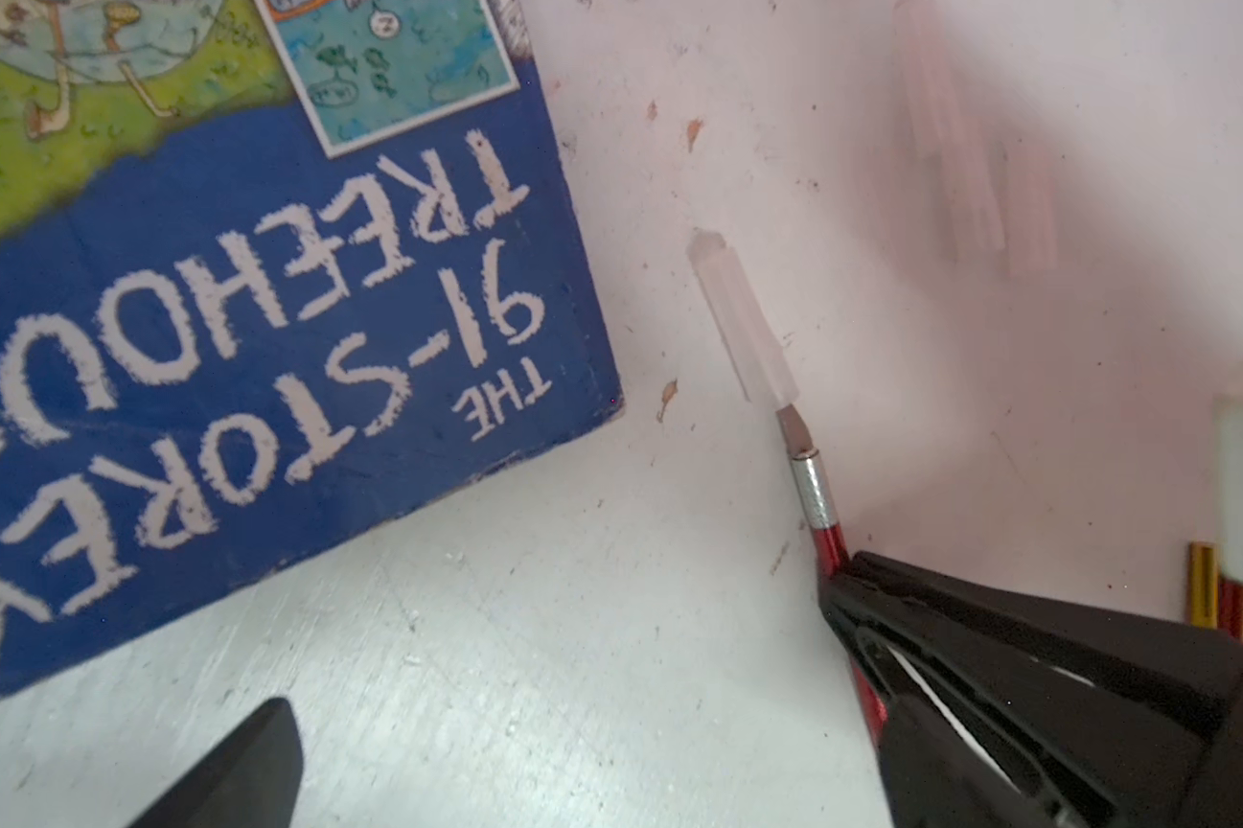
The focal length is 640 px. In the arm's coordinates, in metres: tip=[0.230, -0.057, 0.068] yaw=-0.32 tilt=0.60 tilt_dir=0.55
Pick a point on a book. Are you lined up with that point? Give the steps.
Book: at (113, 308)
Going straight down, the gripper lands at: (486, 605)
Offset right in the picture ≈ -0.063 m
Offset up in the picture ≈ 0.059 m
Picture right, in the arm's axes = (cos(yaw), sin(yaw)) = (cos(-0.32), sin(-0.32)) = (0.949, -0.315)
Picture up, in the arm's axes = (-sin(yaw), cos(yaw)) = (0.315, 0.949)
Move = offset right × picture right + offset up × picture up = -0.063 × (0.949, -0.315) + 0.059 × (0.315, 0.949) = (-0.041, 0.076) m
Target = tip + move = (0.230, -0.057) + (-0.041, 0.076) = (0.189, 0.019) m
Length of the move = √((-0.041)² + 0.076²) = 0.086 m
Lined up (within 0.02 m)? 0.086 ≥ 0.02, so no
